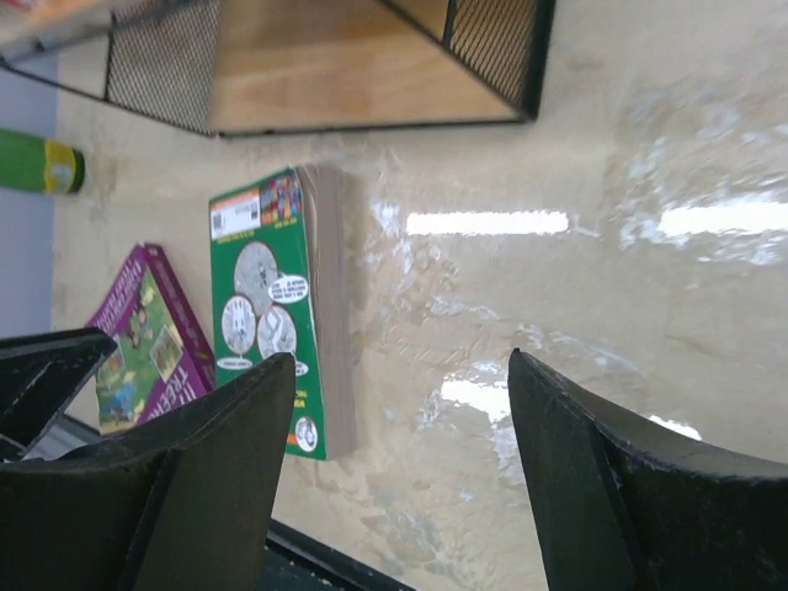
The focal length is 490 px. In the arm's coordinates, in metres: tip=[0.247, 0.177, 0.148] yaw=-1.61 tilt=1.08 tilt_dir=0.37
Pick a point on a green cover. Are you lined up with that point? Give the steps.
Green cover: pixel (261, 280)
Where the gripper would land if lowered vertically: (550, 349)
Gap right in the picture ≈ -0.202 m
Gap up in the picture ≈ 0.047 m
Picture right, in the arm's axes = (cos(yaw), sin(yaw)) = (cos(-1.61), sin(-1.61)) = (-0.039, -0.999)
Picture up, in the arm's axes = (-sin(yaw), cos(yaw)) = (0.999, -0.039)
Move = gap right × picture right + gap up × picture up = -0.202 × (-0.039, -0.999) + 0.047 × (0.999, -0.039) = (0.055, 0.200) m
New position = tip + move = (0.247, 0.177) + (0.055, 0.200) = (0.302, 0.377) m
Length of the move = √(0.055² + 0.200²) = 0.207 m
Lined up (within 0.02 m)? 0.207 ≥ 0.02, so no
